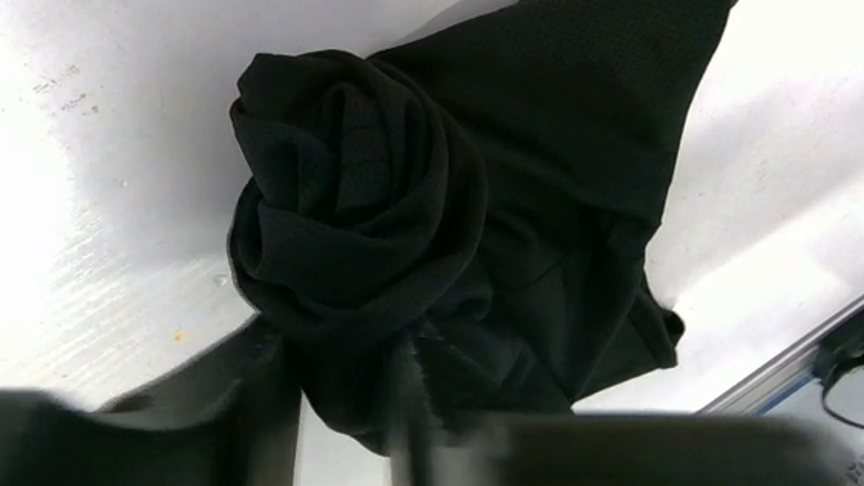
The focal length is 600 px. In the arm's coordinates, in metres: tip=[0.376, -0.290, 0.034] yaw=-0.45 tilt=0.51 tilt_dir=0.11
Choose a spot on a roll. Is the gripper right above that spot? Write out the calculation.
Roll: pixel (343, 221)
Spot straight below the gripper: (316, 246)
Error right in the picture ≈ -0.007 m, ignoring height (the point only appears right of the landing spot because of the viewpoint)
Error up in the picture ≈ 0.035 m
Picture right, in the arm's axes = (cos(yaw), sin(yaw)) = (cos(-0.45), sin(-0.45)) = (0.900, -0.435)
Picture up, in the arm's axes = (-sin(yaw), cos(yaw)) = (0.435, 0.900)
Move = error right × picture right + error up × picture up = -0.007 × (0.900, -0.435) + 0.035 × (0.435, 0.900) = (0.009, 0.035) m
New position = tip + move = (0.376, -0.290) + (0.009, 0.035) = (0.385, -0.255) m
Distance to move = √(0.009² + 0.035²) = 0.036 m
Lined up (within 0.02 m)? 0.036 ≥ 0.02, so no
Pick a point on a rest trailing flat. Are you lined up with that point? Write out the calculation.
Rest trailing flat: pixel (573, 114)
Spot straight below the gripper: (316, 246)
Error right in the picture ≈ 0.064 m
Error up in the picture ≈ 0.035 m
Picture right, in the arm's axes = (cos(yaw), sin(yaw)) = (cos(-0.45), sin(-0.45)) = (0.900, -0.435)
Picture up, in the arm's axes = (-sin(yaw), cos(yaw)) = (0.435, 0.900)
Move = error right × picture right + error up × picture up = 0.064 × (0.900, -0.435) + 0.035 × (0.435, 0.900) = (0.073, 0.004) m
New position = tip + move = (0.376, -0.290) + (0.073, 0.004) = (0.449, -0.286) m
Distance to move = √(0.073² + 0.004²) = 0.073 m
Lined up (within 0.02 m)? 0.073 ≥ 0.02, so no
